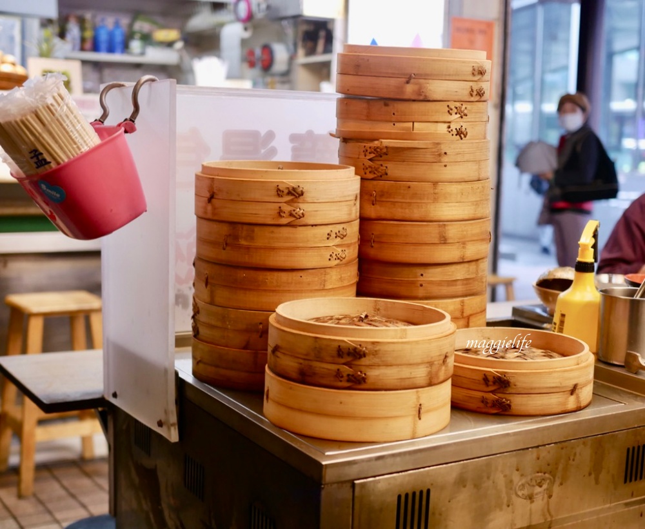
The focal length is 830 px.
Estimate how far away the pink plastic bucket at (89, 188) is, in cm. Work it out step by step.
Opposite edges: (31, 198), (135, 126)
Real size ≈ 22.0 cm
Apparent size = √((135 − 31)² + (198 − 126)²) = 126 px
Distance = focal length × real size ÷ apparent size = 830 × 22.0 ÷ 126 = 144.9 cm
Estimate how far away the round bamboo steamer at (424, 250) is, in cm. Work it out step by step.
Opposite edges: (359, 252), (489, 251)
Real size ≈ 27.1 cm
Apparent size = √((489 − 359)² + (252 − 251)²) = 130 px
Distance = focal length × real size ÷ apparent size = 830 × 27.1 ÷ 130 = 173.0 cm
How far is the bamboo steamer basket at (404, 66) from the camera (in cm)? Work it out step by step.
Opposite edges: (337, 63), (490, 71)
Real size ≈ 31.5 cm
Apparent size = √((490 − 337)² + (71 − 63)²) = 153 px
Distance = focal length × real size ÷ apparent size = 830 × 31.5 ÷ 153 = 170.9 cm
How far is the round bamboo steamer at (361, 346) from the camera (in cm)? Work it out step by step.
Opposite edges: (268, 337), (453, 349)
Real size ≈ 30.1 cm
Apparent size = √((453 − 268)² + (349 − 337)²) = 185 px
Distance = focal length × real size ÷ apparent size = 830 × 30.1 ÷ 185 = 135.0 cm
